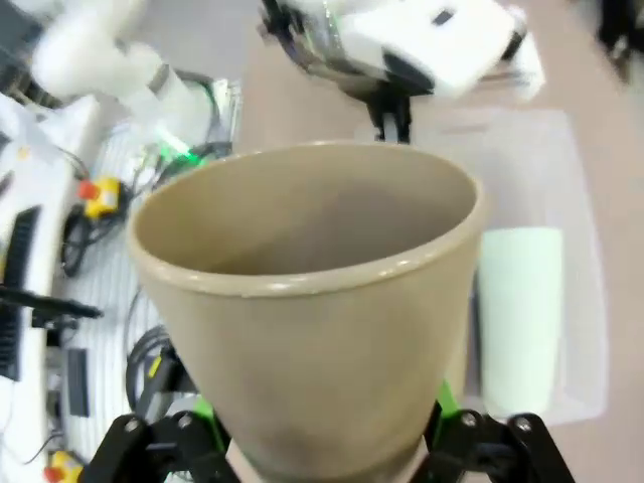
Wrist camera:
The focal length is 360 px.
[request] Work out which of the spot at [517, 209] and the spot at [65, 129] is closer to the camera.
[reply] the spot at [517, 209]
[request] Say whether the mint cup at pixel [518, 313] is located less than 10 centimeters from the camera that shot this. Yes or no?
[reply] no
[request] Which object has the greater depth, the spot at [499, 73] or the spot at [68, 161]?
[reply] the spot at [68, 161]
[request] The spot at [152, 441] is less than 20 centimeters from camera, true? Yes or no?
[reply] yes
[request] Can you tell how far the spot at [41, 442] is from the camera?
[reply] 55.7 centimeters
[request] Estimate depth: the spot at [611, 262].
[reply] 31.7 centimeters
